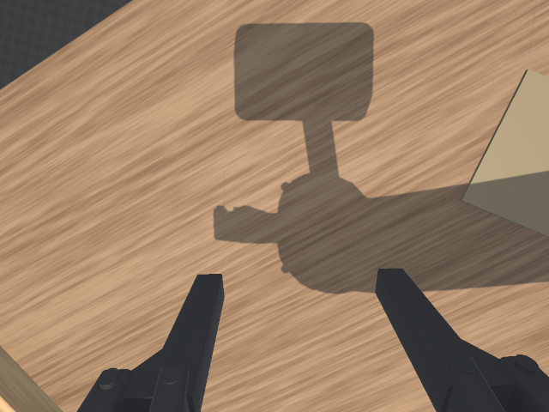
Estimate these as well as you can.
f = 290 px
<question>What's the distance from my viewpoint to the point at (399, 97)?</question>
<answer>6.8 in</answer>
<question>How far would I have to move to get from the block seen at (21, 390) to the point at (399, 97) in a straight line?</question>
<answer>12.4 in</answer>
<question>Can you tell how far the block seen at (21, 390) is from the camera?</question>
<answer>8.0 in</answer>
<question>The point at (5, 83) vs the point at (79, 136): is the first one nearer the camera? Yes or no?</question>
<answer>No</answer>
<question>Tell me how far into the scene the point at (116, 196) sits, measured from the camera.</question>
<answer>7.6 in</answer>
